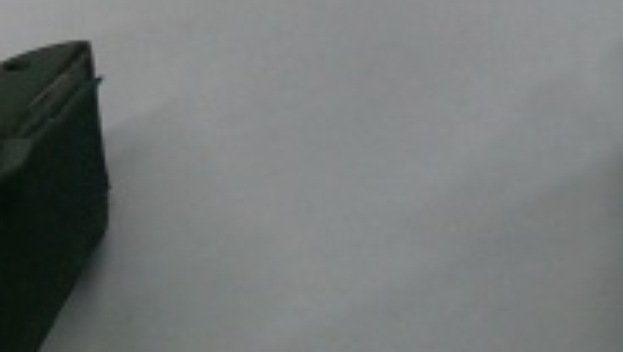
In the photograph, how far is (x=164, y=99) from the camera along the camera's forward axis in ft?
0.37

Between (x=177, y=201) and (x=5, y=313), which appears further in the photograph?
(x=177, y=201)

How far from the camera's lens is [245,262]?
10.4cm

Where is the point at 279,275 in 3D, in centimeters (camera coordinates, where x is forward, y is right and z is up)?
(10.3, -0.4, -1.3)

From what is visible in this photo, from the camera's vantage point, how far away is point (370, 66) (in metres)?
0.11

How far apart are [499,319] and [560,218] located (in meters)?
0.02

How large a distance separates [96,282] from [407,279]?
43mm

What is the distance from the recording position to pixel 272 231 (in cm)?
10.5

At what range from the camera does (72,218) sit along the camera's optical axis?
87mm

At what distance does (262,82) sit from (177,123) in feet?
0.05

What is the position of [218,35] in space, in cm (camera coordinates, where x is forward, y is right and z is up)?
(11.6, -1.5, 2.2)

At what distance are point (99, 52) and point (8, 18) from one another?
0.055 feet

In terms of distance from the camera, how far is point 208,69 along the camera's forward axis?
0.373 ft

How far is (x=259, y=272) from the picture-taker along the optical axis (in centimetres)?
10.4

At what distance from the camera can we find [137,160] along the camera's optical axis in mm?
109

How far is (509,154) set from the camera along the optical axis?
0.11 m

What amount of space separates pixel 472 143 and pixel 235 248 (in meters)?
0.04

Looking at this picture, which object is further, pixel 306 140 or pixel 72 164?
pixel 306 140

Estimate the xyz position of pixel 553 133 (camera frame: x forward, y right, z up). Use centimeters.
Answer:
(10.9, 3.6, 0.6)

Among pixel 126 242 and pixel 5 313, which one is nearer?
pixel 5 313

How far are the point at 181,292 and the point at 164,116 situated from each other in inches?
1.04
